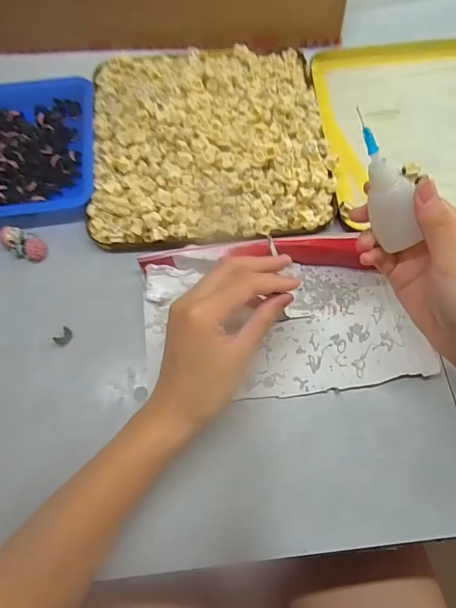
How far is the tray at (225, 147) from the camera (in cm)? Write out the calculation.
Edge pixels: (94, 150), (329, 150)
Real size ≈ 23.8 cm
Size in pixels = 329 − 94 = 235 px
Focal length ≈ 390 px
Distance from the camera = focal length × real size ÷ size in pixels = 390 × 23.8 ÷ 235 = 39.5 cm
